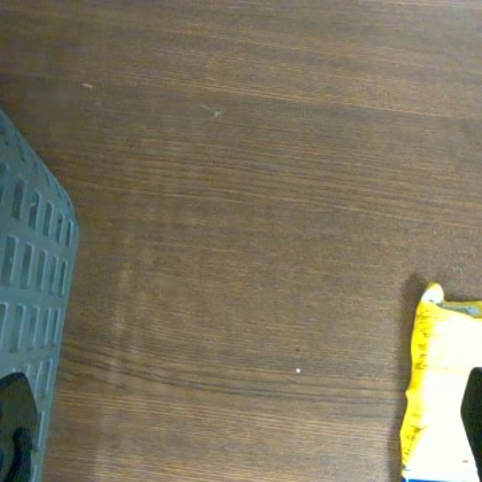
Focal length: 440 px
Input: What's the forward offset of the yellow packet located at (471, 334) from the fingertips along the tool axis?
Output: 0.207 m
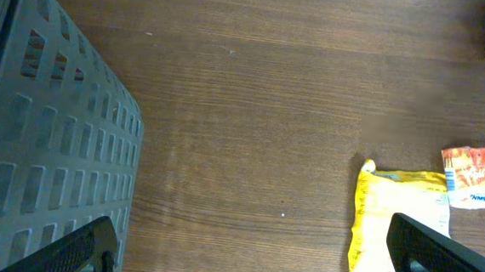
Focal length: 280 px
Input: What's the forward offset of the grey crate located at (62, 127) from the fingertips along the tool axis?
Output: 0.105 m
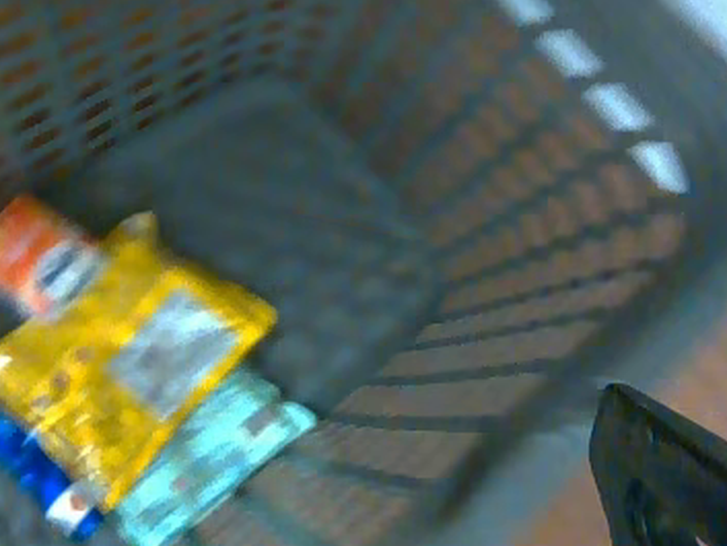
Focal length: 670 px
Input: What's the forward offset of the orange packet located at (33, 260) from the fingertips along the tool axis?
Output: 0.277 m
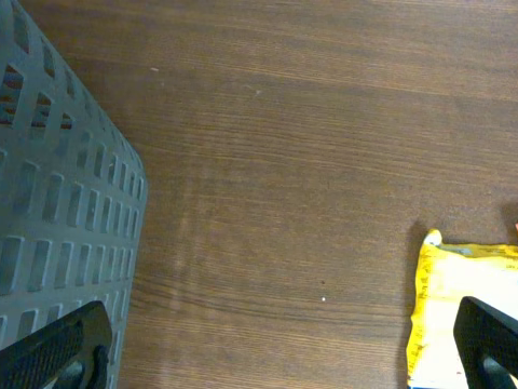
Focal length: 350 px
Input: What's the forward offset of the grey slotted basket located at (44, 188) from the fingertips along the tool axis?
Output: 0.101 m
